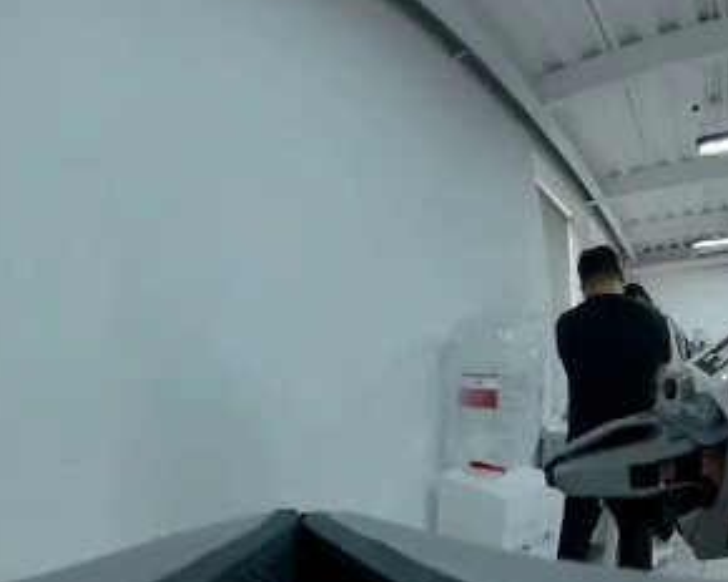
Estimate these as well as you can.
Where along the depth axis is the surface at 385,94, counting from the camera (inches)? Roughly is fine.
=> 54 inches.
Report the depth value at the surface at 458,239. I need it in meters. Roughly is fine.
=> 1.58 meters.
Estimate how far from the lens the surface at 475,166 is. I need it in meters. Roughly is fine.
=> 1.83 meters.
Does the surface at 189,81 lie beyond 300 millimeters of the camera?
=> Yes.
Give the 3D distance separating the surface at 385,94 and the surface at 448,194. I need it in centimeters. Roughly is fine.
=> 47 centimeters.
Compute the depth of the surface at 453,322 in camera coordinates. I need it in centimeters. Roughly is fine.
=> 147 centimeters.
